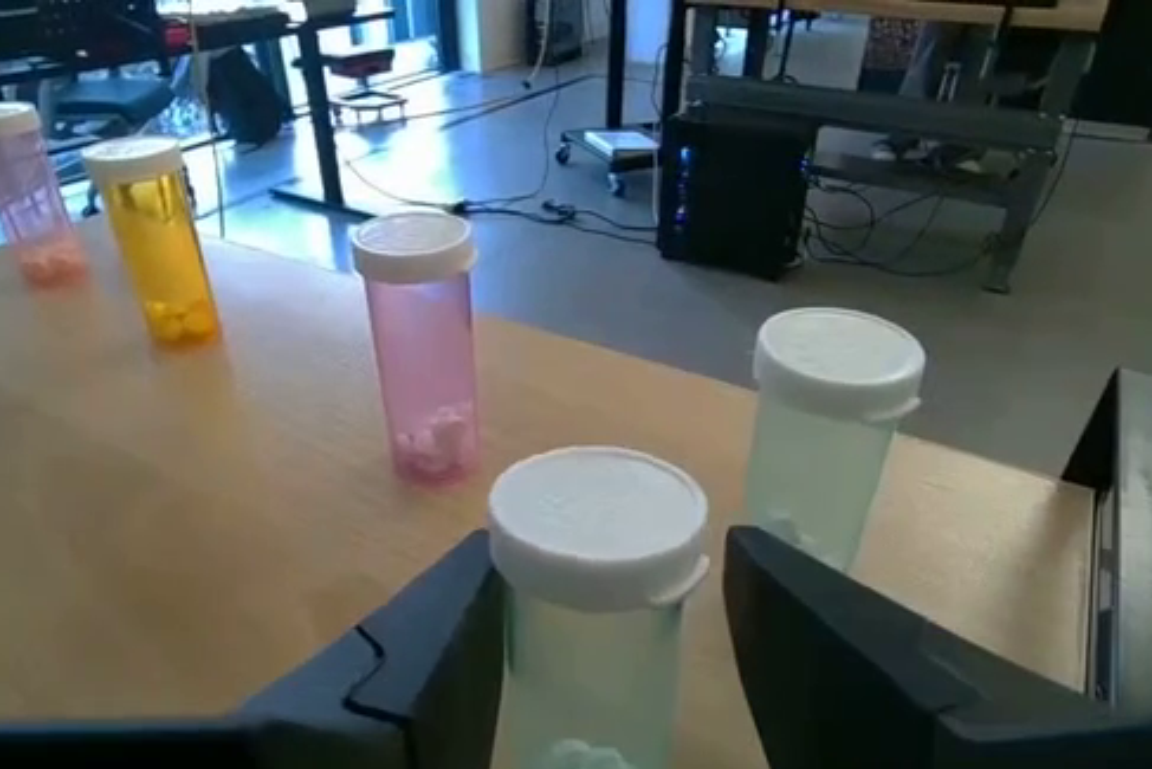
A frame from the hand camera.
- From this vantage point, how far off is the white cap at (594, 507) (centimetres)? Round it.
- about 9 cm
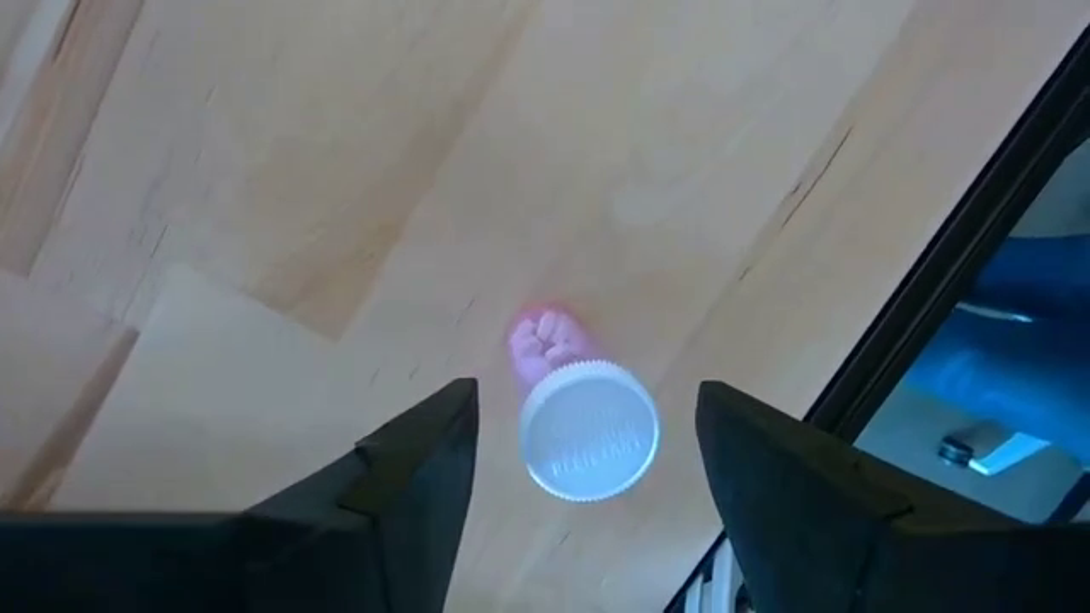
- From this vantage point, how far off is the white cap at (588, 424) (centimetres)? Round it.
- about 11 cm
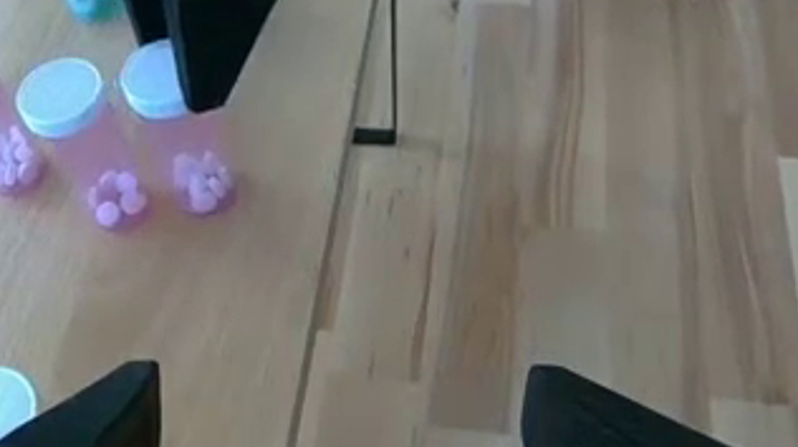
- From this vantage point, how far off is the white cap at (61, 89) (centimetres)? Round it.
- about 25 cm
